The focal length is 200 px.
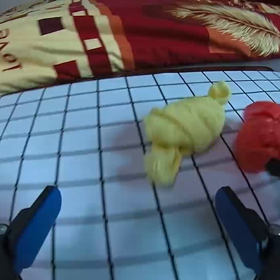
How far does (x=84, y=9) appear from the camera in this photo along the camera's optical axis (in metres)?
0.332

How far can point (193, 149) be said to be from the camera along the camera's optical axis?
0.181 metres

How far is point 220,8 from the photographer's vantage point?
1.250ft

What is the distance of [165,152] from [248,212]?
99 millimetres

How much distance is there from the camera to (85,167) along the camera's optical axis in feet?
0.629

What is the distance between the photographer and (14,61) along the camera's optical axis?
0.298 metres

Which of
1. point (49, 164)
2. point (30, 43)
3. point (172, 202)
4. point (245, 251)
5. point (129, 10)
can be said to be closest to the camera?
point (245, 251)

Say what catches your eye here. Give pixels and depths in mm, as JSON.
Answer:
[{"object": "knotted yellow plastic bag", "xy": [184, 132], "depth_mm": 171}]

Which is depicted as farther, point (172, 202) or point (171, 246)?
point (172, 202)

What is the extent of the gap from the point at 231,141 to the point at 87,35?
28.9 centimetres

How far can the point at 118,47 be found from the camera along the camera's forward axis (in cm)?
32.6

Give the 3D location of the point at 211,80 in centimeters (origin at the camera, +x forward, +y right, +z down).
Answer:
(31.1, 12.1, -10.0)

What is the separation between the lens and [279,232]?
6.3cm

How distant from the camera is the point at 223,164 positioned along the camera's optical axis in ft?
0.627

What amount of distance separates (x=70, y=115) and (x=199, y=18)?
0.326 m

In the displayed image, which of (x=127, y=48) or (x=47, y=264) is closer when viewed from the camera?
(x=47, y=264)

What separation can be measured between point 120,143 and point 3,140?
6.25 inches

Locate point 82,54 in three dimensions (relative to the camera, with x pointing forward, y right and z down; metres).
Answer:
(0.317, -0.101, -0.151)
